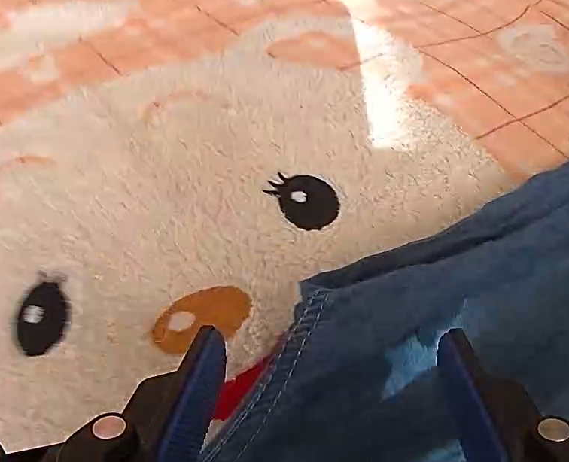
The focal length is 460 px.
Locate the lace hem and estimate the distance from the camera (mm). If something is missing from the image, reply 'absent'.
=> absent
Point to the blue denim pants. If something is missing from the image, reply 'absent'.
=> [561, 301]
